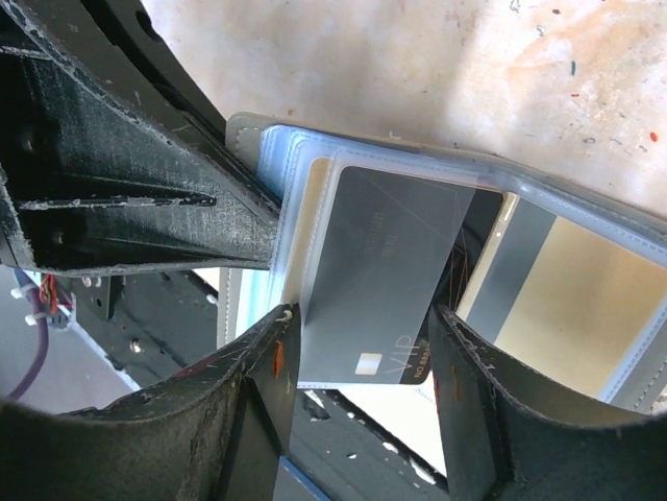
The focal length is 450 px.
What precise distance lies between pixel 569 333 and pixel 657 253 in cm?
3.8

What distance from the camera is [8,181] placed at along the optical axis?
122 millimetres

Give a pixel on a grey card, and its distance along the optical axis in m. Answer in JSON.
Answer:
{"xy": [381, 261], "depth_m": 0.148}

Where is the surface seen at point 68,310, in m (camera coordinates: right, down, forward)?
(-0.205, 0.047, 0.367)

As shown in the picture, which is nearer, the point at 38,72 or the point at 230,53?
the point at 38,72

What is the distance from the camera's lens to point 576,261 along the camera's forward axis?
135 mm

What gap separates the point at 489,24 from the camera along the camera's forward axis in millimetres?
136

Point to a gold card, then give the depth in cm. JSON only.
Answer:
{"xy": [568, 303], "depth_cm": 14.1}

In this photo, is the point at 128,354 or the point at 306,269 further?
the point at 128,354

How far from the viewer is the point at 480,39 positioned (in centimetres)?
13.9

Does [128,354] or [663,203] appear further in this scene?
[128,354]

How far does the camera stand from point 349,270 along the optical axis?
5.84 inches

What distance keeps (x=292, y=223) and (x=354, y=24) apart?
0.08m

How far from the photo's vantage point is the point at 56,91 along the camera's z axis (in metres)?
0.12

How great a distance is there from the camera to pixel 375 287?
153 millimetres

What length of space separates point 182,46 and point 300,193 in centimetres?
13.3

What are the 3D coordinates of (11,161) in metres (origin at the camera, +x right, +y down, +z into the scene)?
(-0.081, -0.023, 0.121)

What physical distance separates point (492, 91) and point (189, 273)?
19.6cm

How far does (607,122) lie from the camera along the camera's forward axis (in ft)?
0.41
